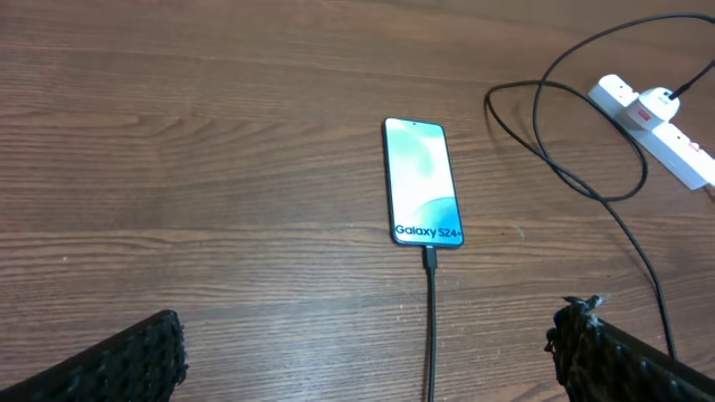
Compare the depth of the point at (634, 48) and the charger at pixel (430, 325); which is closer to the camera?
charger at pixel (430, 325)

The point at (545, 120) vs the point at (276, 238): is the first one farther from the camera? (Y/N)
Y

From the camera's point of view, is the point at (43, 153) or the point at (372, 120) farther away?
point at (372, 120)

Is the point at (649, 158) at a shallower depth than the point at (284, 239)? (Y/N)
N

